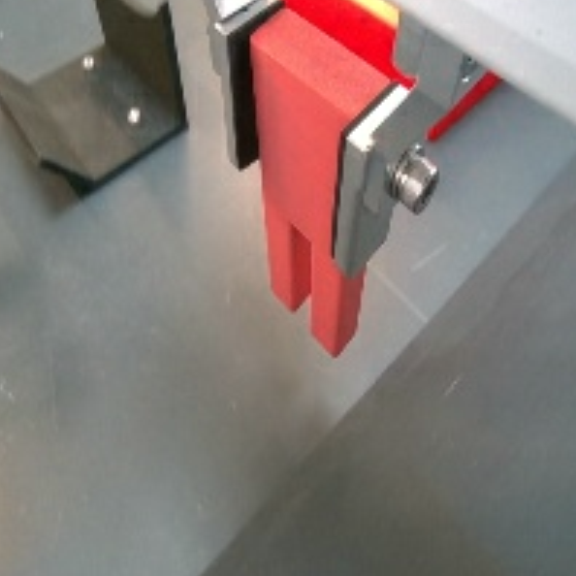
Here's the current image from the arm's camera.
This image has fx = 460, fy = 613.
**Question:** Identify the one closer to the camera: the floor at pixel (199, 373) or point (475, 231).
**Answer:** the floor at pixel (199, 373)

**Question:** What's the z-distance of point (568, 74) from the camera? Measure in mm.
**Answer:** 62 mm

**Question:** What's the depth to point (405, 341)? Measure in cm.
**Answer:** 25.3 cm

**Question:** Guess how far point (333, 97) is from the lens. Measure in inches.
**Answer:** 4.5 in

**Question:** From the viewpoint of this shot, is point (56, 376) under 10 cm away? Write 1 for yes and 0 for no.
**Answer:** 0

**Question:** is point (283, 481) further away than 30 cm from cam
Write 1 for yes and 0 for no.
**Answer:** 0

